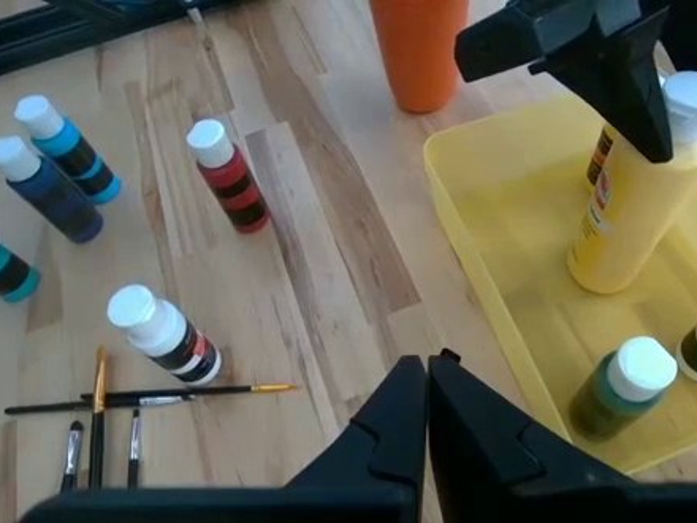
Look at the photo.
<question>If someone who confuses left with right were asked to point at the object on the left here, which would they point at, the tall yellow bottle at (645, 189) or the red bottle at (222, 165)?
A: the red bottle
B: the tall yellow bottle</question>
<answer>B</answer>
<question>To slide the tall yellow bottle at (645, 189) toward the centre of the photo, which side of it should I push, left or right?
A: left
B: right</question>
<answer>B</answer>
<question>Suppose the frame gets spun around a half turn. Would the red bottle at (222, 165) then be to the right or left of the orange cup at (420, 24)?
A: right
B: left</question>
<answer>A</answer>
